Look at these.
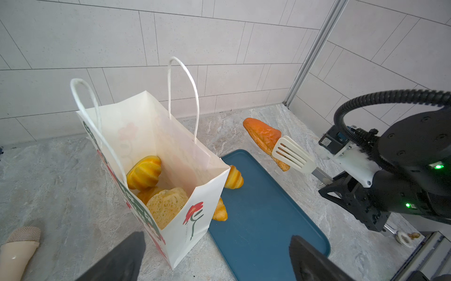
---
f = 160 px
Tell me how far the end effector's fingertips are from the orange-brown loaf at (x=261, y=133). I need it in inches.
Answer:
11.8 in.
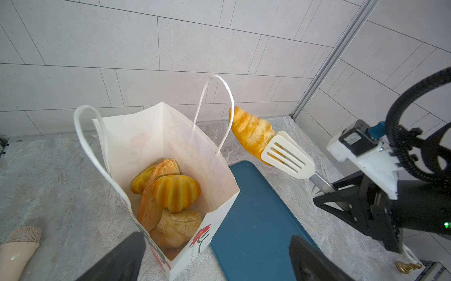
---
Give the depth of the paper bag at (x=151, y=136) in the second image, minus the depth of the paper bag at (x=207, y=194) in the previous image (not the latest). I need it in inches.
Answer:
3.6 in.
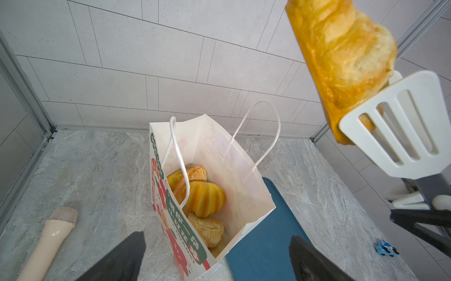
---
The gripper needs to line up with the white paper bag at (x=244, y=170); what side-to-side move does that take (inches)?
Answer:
2.0 in right.
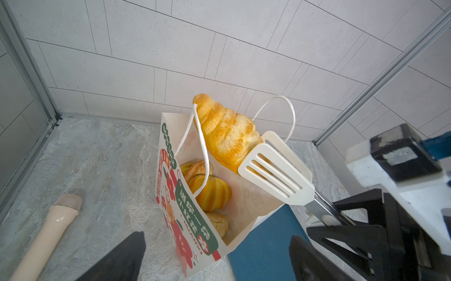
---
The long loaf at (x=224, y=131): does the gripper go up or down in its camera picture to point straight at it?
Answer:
Up.
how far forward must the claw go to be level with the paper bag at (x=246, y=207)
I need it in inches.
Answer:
6.5 in.
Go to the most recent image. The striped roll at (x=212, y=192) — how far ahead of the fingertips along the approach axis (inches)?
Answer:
7.1 in.
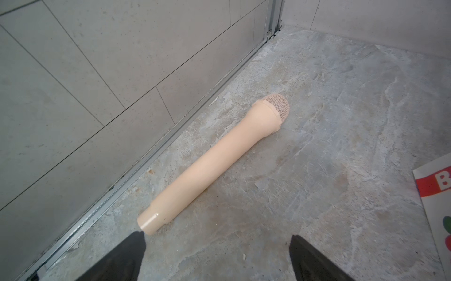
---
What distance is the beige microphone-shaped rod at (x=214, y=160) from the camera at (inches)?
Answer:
7.5 in.
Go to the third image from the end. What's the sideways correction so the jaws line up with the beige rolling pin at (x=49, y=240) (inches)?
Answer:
12.9 in left.
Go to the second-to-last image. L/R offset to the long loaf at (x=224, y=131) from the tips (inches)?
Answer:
0.3 in right.
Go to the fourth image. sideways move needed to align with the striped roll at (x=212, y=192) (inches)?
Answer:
0.3 in left.
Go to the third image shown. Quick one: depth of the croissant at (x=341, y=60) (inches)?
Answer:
3.8 in.
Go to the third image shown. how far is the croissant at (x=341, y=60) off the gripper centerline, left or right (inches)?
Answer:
3.1 in right.
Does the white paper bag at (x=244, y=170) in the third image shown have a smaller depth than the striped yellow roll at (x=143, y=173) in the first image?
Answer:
Yes.
